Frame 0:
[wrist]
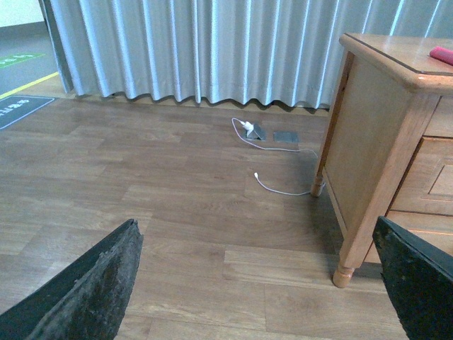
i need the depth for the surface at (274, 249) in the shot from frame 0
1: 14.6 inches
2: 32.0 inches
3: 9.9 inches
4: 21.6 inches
2
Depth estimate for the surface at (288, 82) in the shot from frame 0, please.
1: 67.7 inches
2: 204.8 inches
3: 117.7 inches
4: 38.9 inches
1
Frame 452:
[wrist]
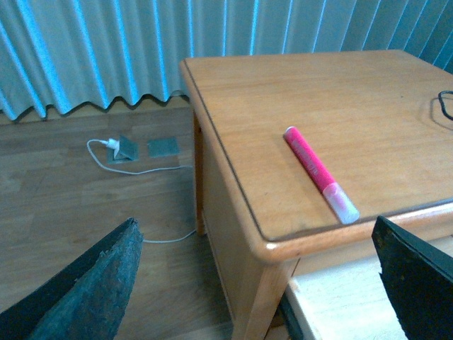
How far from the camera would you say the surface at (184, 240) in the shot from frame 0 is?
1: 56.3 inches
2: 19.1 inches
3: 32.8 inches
3
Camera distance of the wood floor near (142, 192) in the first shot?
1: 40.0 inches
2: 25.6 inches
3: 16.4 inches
1
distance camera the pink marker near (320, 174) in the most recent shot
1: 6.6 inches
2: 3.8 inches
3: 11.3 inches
3
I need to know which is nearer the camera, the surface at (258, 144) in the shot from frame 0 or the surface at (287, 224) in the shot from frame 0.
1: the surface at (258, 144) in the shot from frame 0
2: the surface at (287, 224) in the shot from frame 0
2
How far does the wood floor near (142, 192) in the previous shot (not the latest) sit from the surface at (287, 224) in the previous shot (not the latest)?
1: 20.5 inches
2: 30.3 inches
1
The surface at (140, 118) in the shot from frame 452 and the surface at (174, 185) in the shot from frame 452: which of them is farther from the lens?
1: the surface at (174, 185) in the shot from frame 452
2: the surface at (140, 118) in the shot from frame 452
2
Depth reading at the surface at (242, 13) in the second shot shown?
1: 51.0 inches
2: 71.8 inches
1
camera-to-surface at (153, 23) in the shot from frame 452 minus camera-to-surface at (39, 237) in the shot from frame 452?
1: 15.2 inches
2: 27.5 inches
1
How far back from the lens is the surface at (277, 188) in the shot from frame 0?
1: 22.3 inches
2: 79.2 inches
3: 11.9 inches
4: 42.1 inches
4
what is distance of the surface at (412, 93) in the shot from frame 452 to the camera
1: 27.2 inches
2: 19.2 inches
2
